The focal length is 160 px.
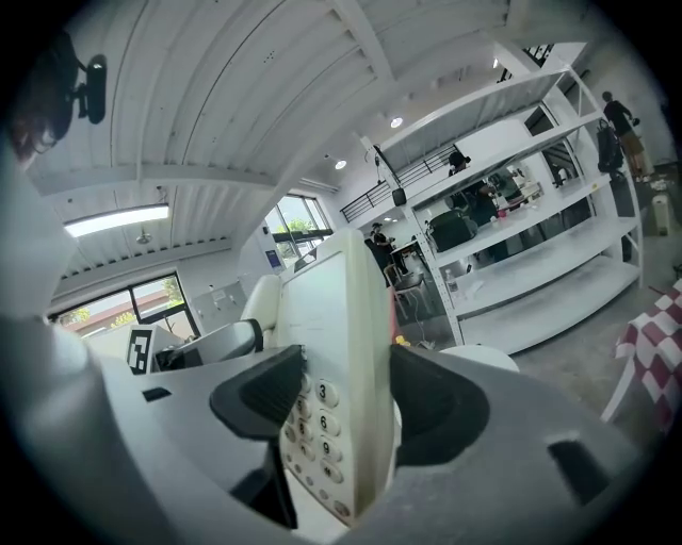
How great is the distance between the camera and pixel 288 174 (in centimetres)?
193.0

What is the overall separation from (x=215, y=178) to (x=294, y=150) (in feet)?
3.384

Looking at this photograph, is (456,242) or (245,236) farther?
(245,236)

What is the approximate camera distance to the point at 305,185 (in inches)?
249.39

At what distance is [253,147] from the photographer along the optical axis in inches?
56.66

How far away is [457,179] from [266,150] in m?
2.006

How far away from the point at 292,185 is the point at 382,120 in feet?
18.766

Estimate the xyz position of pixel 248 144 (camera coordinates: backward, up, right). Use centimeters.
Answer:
(-136.4, 133.7, -102.6)

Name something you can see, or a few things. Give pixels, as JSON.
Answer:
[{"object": "keypad", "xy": [317, 418]}]

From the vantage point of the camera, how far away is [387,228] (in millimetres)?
7349

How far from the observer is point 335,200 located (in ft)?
26.452

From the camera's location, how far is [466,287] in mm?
1079

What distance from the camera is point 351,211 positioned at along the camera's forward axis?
309.57 inches

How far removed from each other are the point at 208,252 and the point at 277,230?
2.321 m

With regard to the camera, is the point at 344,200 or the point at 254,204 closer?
the point at 254,204

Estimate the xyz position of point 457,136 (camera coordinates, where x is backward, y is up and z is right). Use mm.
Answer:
(-1054, 1203, 1074)

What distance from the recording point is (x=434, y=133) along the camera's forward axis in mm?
899
